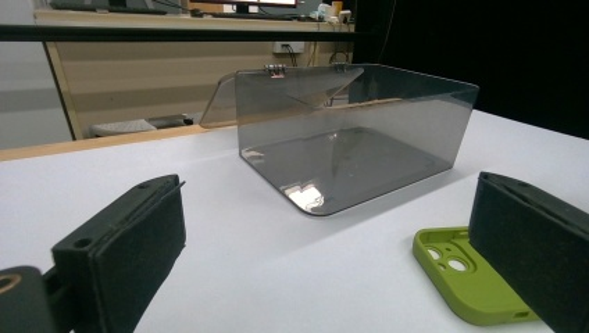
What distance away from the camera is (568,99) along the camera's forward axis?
3.435ft

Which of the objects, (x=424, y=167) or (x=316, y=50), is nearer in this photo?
(x=424, y=167)

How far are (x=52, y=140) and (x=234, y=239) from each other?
132.3 centimetres

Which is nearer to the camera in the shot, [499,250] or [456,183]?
[499,250]

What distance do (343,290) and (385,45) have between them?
1.455 meters

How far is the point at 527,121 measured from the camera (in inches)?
46.10

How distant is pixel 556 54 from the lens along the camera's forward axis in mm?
1050

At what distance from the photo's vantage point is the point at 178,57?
1316 mm

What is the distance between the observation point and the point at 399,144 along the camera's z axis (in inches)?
10.93

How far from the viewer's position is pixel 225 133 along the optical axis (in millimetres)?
428

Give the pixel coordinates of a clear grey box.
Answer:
(354, 131)

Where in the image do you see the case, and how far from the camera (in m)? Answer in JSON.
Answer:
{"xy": [459, 276], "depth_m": 0.203}

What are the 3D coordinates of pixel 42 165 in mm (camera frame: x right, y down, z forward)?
(-267, 0, 316)

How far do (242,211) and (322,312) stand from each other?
0.116 metres

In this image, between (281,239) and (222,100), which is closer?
(281,239)

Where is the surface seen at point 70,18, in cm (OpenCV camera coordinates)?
(-79.2, -52.1, 105.5)

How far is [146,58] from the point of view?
4.122ft

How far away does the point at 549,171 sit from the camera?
370 mm

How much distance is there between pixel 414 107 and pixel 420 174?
0.087m
